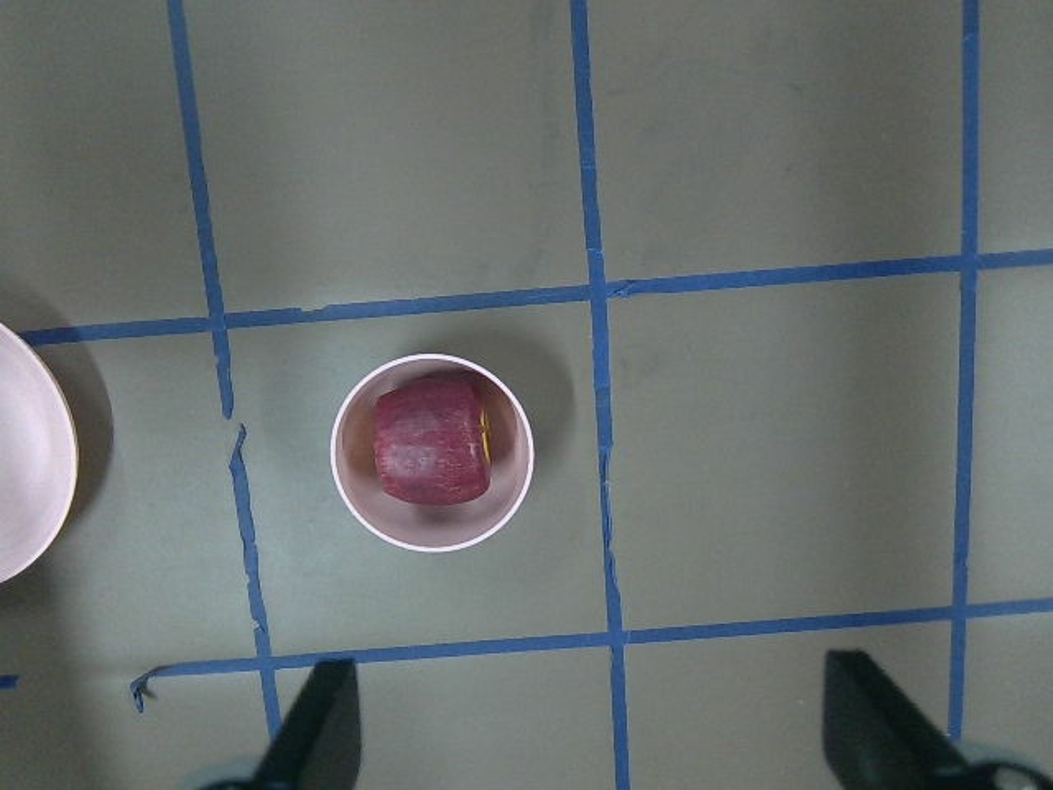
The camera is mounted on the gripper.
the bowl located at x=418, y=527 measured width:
0.120 m
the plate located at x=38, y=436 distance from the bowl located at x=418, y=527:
0.258 m
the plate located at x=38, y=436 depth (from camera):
0.495 m
